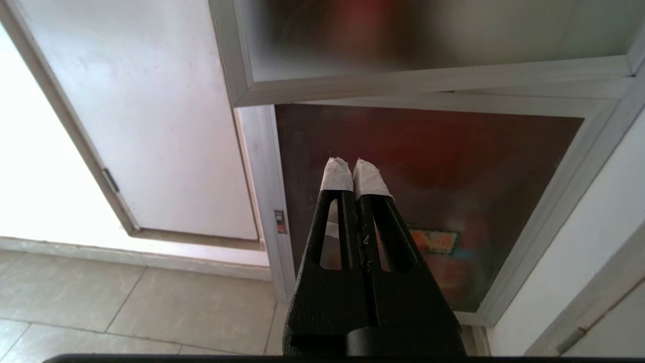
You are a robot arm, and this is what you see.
Question: Between point 141,343 and point 465,286, which is nearer the lens?
A: point 465,286
B: point 141,343
Answer: A

Question: Judge whether point 182,241 lies more than 0.55 metres away from the camera.
A: Yes
B: No
Answer: A

Question: Point 102,163 is how far from the camera?
A: 0.599 metres
B: 0.175 metres
C: 0.324 metres
D: 1.107 metres
Answer: D

Question: Tell me the distance from the viewpoint to point 446,176.
A: 0.682 metres
B: 0.147 metres
C: 0.069 metres
D: 0.317 metres
Answer: A

Question: How far is point 595,44 from where the picture was taken?
A: 1.007 metres
B: 0.468 metres
C: 2.165 metres
Answer: B

Question: What's the distance to point 562,135 from the camera position?
A: 0.585 metres
B: 0.961 metres
C: 1.581 metres
D: 0.356 metres
Answer: A

